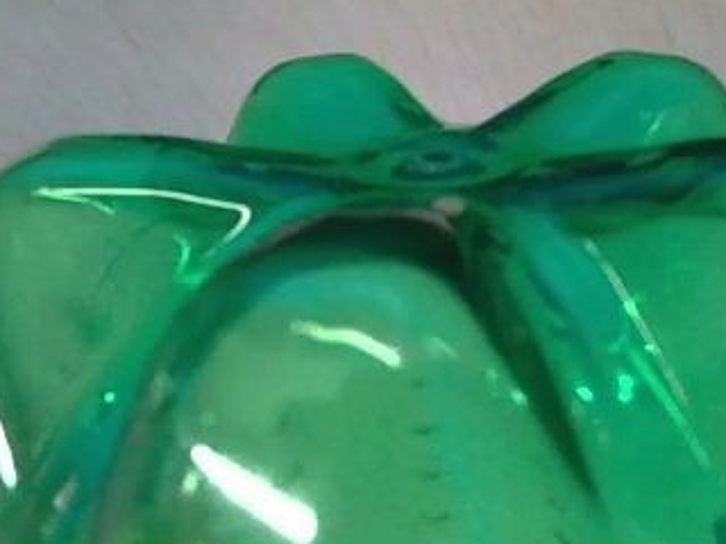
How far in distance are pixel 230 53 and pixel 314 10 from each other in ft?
0.160

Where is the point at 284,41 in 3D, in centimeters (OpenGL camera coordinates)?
(-4.0, 11.9, -45.7)

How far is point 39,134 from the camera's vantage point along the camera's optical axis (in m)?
0.470

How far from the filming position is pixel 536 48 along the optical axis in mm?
418

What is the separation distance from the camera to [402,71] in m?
0.432

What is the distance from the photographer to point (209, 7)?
0.478 metres

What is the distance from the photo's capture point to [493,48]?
0.424m

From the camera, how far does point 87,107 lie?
0.470 m

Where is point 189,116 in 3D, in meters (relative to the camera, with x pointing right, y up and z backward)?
(-0.087, 0.079, -0.453)

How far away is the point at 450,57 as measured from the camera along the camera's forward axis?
1.404ft

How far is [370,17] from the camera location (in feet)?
1.476

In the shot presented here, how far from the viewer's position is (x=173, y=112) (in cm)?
45.6

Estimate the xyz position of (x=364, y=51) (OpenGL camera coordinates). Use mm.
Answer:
(1, 111, -442)
